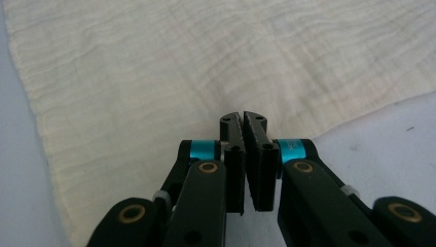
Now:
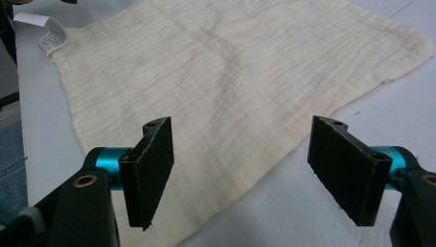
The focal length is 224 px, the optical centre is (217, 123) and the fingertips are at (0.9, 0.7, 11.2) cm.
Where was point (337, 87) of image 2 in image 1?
[401, 73]
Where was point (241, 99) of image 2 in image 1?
[259, 56]
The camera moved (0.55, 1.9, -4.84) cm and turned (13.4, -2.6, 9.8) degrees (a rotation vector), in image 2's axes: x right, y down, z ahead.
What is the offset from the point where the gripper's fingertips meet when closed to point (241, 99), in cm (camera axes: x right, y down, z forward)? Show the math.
In image 1: (259, 56)
Lens distortion: small
With the camera's turn undone = (259, 56) rotated by (-13.4, 2.6, -9.8) degrees = (260, 103)
Parallax in x = 260 - 241 = 19 px
Pixels from centre = 260 - 217 = 43 px
Depth = (focal length · move right - pixels from centre · move ahead) / parallax = (224 · 0.55 - 43 · (-4.84)) / 19 = (123.2 - (-208.12)) / 19 = 331.32 / 19 = 17.4 cm
Right of the camera = (x - centre x) · depth / focal length = (241 - 217) · 17.4 / 224 = 1.9 cm
Down from the camera = (y - centre y) · depth / focal length = (99 - 123) · 17.4 / 224 = -1.9 cm
Offset = (right, down, depth) - fingertips = (1.9, -1.9, 17.4) - (0.9, 0.7, 11.2) = (1.0, -2.6, 6.2) cm
Would the fingertips close on that exact spot? no
